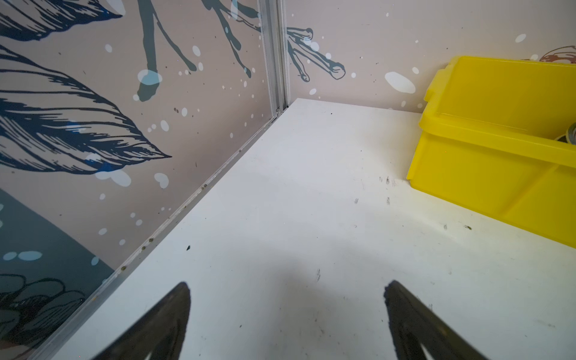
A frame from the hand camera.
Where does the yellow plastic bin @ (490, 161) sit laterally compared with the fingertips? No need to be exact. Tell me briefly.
Around 202 millimetres to the right.

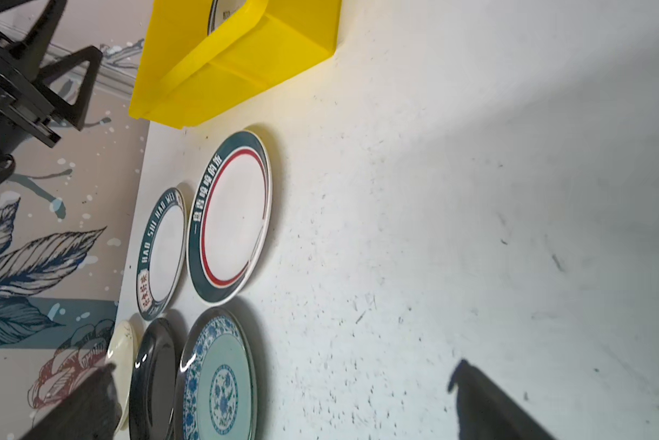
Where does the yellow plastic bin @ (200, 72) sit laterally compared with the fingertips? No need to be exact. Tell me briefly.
Around 89 millimetres to the left.

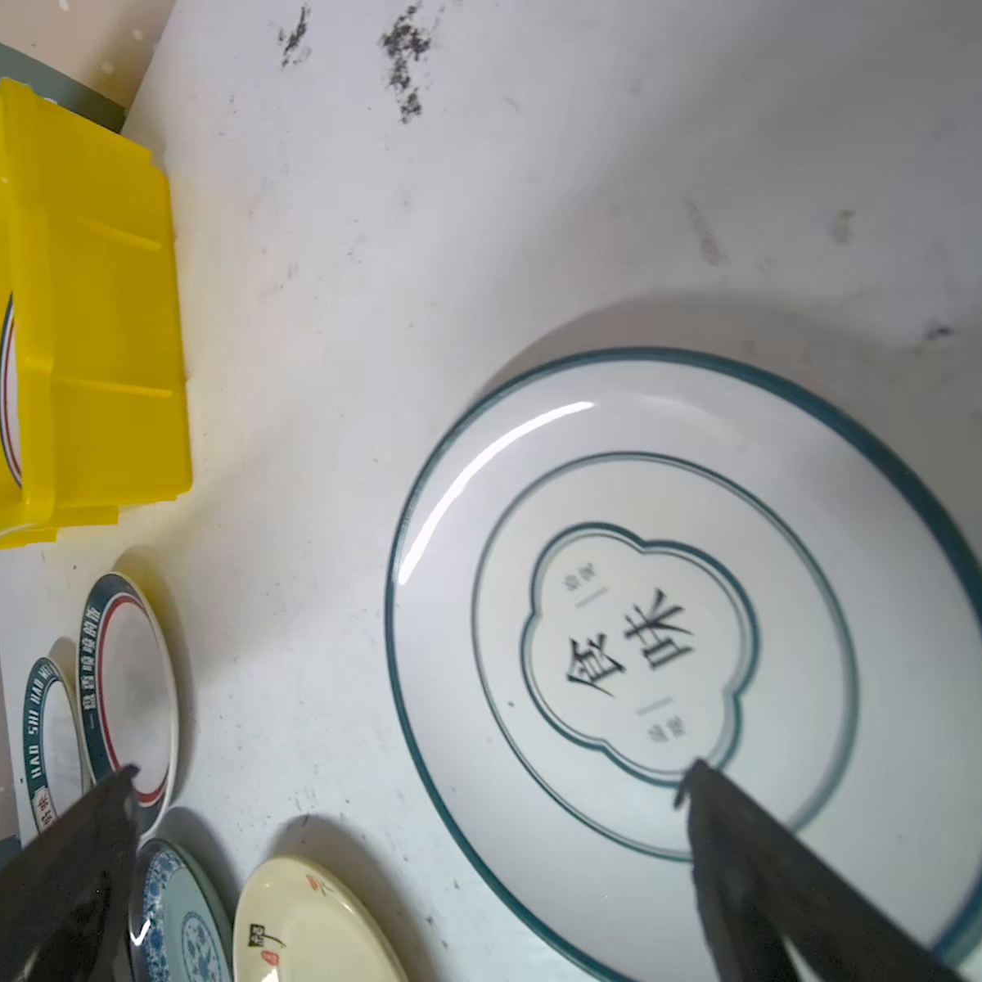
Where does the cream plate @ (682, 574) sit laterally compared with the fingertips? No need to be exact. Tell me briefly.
Around 84 millimetres to the right.

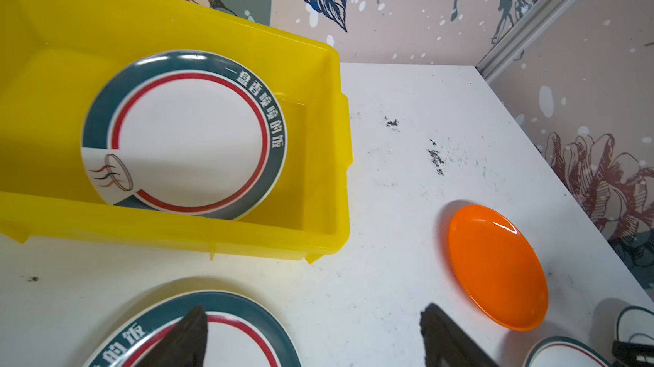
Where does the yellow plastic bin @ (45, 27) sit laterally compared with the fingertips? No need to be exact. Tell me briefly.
Around 291 millimetres to the left.

